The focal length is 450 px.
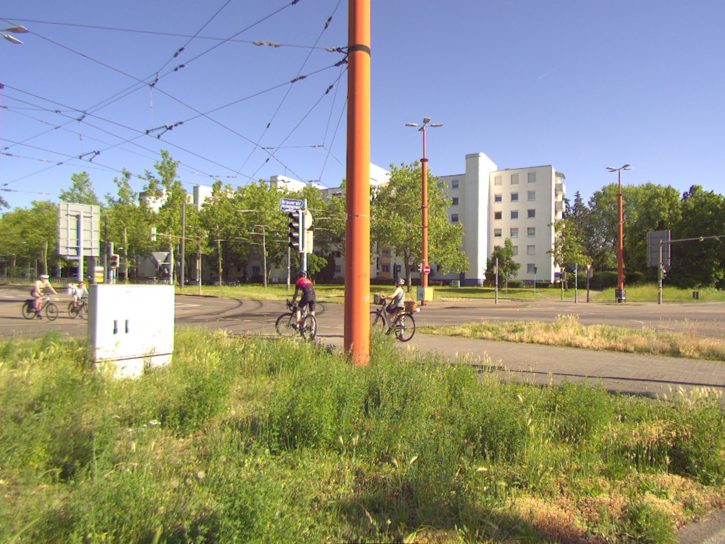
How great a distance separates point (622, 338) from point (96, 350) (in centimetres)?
1076

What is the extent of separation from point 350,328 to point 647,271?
64209 mm

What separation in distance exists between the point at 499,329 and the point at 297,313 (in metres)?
5.61

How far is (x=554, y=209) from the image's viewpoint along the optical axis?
73831 millimetres

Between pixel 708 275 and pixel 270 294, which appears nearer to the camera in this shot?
pixel 270 294

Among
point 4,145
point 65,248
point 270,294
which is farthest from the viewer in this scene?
point 270,294

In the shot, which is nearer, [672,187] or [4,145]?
[4,145]

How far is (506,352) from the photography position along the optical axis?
918cm

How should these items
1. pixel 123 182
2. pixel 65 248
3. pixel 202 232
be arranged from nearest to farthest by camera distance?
pixel 65 248 → pixel 123 182 → pixel 202 232

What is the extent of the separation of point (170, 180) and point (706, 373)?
154 feet

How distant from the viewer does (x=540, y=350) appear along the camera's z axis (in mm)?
9582

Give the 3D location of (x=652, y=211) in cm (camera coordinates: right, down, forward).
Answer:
(4895, -983, 7325)

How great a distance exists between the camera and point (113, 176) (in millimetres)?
51375

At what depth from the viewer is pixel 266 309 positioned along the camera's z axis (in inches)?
955

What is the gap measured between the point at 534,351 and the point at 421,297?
72.8 feet

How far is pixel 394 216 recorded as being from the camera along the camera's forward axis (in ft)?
171

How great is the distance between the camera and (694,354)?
909 centimetres

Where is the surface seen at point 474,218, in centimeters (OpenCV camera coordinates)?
(1779, -817, 6996)

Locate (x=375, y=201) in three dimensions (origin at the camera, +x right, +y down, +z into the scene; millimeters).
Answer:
(1728, -8691, 56959)

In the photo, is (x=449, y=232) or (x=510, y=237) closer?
(x=449, y=232)

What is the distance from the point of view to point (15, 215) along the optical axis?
205ft

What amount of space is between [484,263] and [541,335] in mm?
51039

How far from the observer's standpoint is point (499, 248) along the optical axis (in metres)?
59.1
